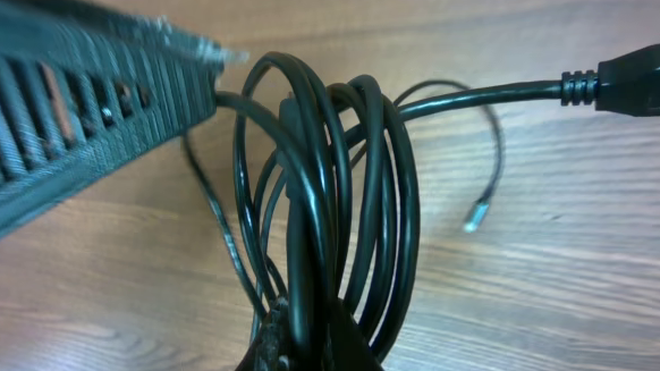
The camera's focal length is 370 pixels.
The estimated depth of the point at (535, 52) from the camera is 13.3 in.
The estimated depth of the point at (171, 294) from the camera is 17.4 in.
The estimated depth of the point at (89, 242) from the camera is 19.4 in.
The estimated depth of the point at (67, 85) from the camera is 3.5 in.
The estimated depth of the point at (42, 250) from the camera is 20.6 in.
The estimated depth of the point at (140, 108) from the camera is 3.7 in.
